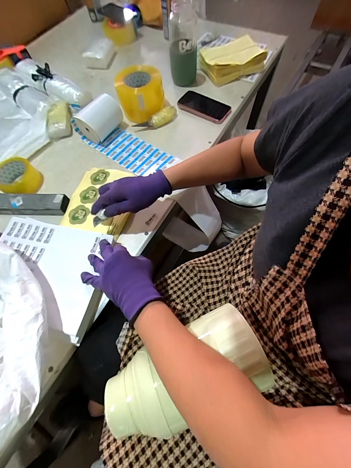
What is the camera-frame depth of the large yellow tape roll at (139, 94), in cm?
62.0
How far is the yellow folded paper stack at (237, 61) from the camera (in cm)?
69.2
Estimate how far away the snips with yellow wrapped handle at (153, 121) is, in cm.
61.8
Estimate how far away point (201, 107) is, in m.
0.624
